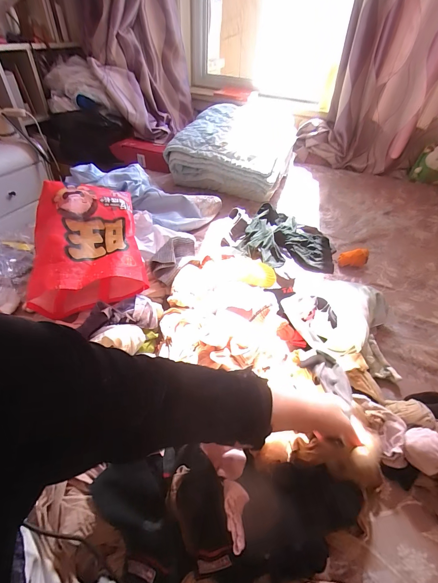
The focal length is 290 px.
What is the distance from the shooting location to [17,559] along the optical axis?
31.3cm

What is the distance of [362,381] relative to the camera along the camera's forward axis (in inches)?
21.52

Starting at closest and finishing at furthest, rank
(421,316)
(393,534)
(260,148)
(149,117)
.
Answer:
(393,534) → (421,316) → (260,148) → (149,117)

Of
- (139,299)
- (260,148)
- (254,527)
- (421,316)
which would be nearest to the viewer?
(254,527)

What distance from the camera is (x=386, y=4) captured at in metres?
1.035

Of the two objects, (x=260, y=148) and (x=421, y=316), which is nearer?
(x=421, y=316)

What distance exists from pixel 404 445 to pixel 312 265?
0.546m

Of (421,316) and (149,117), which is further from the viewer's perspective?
(149,117)

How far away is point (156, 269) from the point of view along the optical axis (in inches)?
27.85

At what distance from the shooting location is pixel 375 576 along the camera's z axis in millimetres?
402

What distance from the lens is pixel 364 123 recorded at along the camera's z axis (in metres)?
1.329

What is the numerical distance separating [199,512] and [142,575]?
0.095 m

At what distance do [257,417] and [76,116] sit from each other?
5.061 ft

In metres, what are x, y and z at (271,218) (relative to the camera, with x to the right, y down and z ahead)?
(0.184, -0.255, 1.003)

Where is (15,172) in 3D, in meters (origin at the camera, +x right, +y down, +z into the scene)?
(-0.913, -0.537, 1.285)

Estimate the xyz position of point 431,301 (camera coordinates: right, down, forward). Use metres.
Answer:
(0.614, 0.029, 0.829)

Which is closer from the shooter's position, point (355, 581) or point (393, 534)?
point (355, 581)

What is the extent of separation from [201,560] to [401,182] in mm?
1643

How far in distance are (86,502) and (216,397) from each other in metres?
0.235

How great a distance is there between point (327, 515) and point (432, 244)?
1.005 meters

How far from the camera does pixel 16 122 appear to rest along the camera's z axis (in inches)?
50.80

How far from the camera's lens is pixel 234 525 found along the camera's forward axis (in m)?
0.347

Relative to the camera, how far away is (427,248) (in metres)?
1.005
